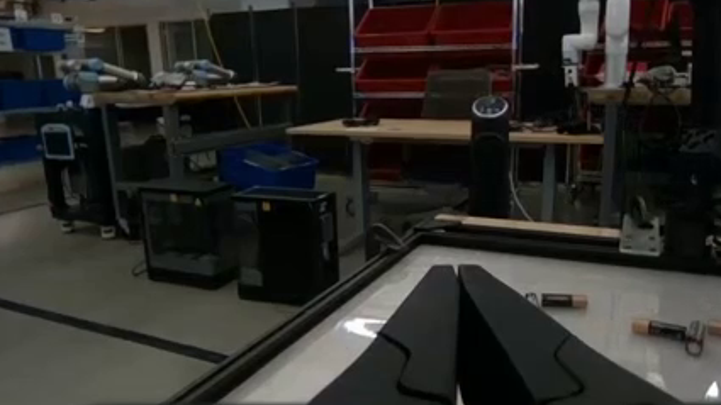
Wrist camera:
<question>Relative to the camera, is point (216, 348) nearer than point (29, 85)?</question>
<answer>Yes</answer>
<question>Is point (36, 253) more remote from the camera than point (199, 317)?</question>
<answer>Yes</answer>
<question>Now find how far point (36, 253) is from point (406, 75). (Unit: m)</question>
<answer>distance from point (406, 75) to point (36, 253) is roughly 2.67 m</answer>
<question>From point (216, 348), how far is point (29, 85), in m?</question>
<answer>The straight-line distance between point (216, 348) and point (29, 85) is 3.52 m.</answer>
